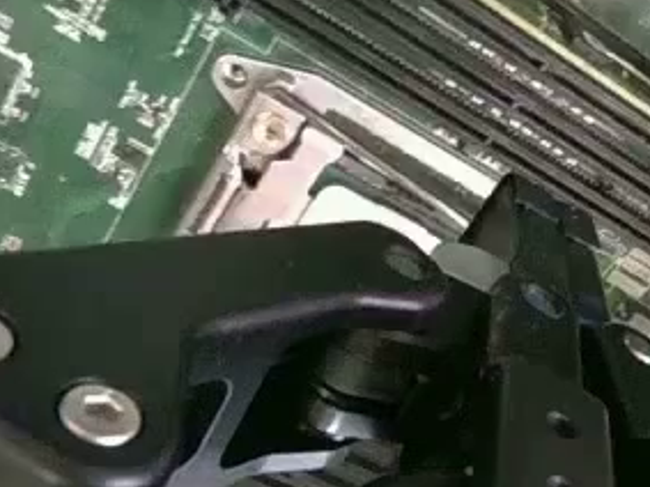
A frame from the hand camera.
Which is at a greater distance from the camera, the surface at (584, 446) or the surface at (455, 256)? surface at (455, 256)
Depth estimate for the surface at (432, 256), please. I need it in cm. Number only. 12.8
What's the camera's distance to the surface at (143, 207)? I need it in cm. Number only. 24.1
the depth at the surface at (327, 12)? I need it in cm. Number only. 21.0
Distance of the surface at (242, 60) relative to the surface at (455, 256)? I need it in cm. Number only. 10.5
I need the actual distance from the surface at (143, 207) to the surface at (584, 446), not the on-screen one. I need it in cm. Number only. 17.1
